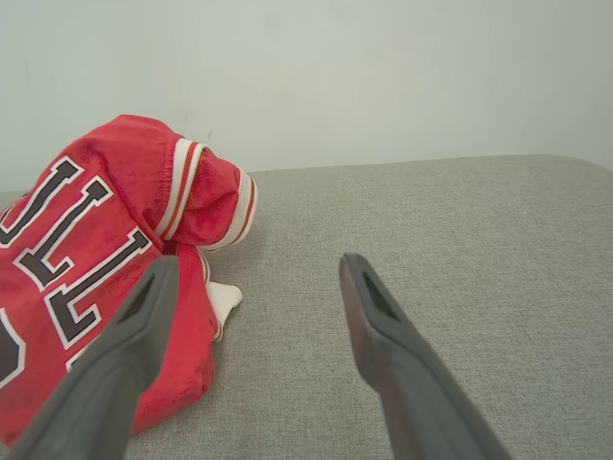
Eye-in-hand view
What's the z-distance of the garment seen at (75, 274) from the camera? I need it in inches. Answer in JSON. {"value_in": 7.7}
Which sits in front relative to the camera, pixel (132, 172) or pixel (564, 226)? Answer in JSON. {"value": "pixel (132, 172)"}
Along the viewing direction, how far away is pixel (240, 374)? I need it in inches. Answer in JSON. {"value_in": 9.1}
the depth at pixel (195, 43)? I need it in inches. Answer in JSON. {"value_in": 23.4}
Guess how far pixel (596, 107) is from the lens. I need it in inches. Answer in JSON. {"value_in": 25.6}
